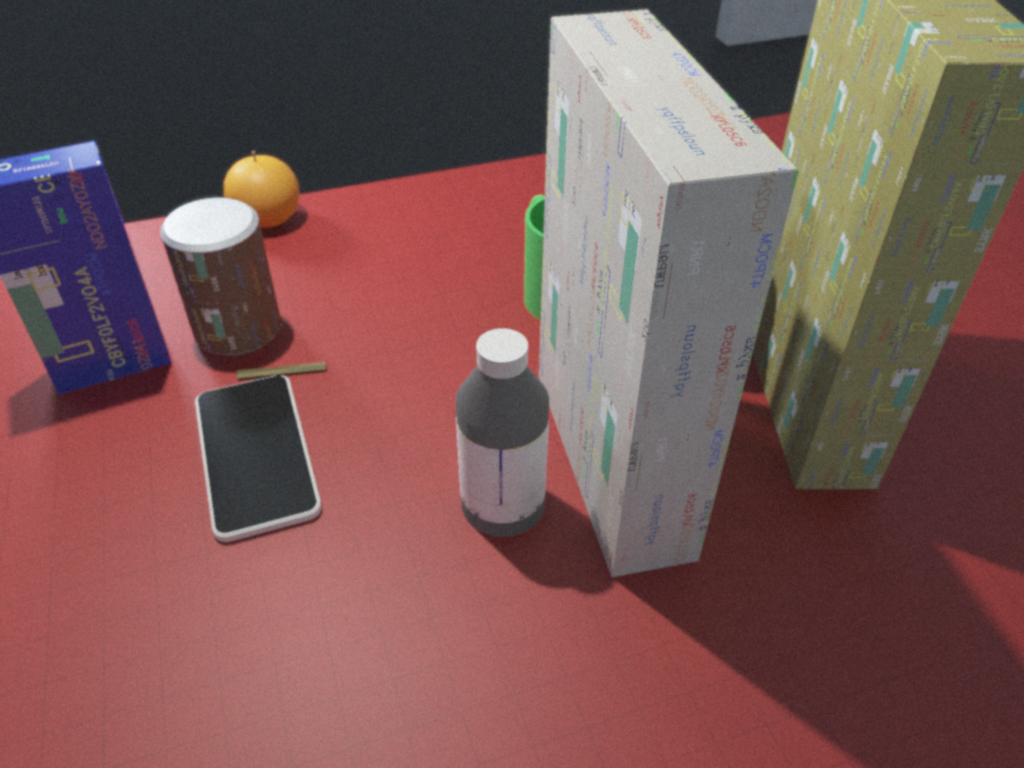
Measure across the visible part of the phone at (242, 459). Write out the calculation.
Real size ≈ 7.2 cm
Opposite edges: (204, 469), (305, 444)
Size in the image = √((305 − 204)² + (469 − 444)²) = 104 px
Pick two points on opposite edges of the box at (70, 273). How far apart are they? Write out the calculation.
Real size ≈ 18.3 cm
Opposite edges: (29, 155), (108, 380)
Size in the image = √((108 − 29)² + (380 − 155)²) = 238 px
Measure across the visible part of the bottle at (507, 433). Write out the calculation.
Real size ≈ 5.6 cm
Opposite edges: (457, 433), (547, 433)
Size in the image = 547 − 457 = 90 px
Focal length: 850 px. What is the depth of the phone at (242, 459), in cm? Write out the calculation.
Depth = focal length × real size ÷ size in the image = 850 × 7.2 ÷ 104 = 58.8 cm
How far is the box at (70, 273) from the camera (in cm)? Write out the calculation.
Depth = focal length × real size ÷ size in the image = 850 × 18.3 ÷ 238 = 65.4 cm
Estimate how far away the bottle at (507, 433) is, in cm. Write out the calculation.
Depth = focal length × real size ÷ size in the image = 850 × 5.6 ÷ 90 = 52.9 cm
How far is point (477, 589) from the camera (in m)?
0.547
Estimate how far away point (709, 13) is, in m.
3.368
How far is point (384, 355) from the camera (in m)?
0.715
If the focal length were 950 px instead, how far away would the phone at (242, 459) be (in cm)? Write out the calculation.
Depth = focal length × real size ÷ size in the image = 950 × 7.2 ÷ 104 = 65.8 cm
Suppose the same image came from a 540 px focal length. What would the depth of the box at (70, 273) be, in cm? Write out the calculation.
Depth = focal length × real size ÷ size in the image = 540 × 18.3 ÷ 238 = 41.5 cm
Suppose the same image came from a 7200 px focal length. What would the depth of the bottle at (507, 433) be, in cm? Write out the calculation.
Depth = focal length × real size ÷ size in the image = 7200 × 5.6 ÷ 90 = 448.0 cm
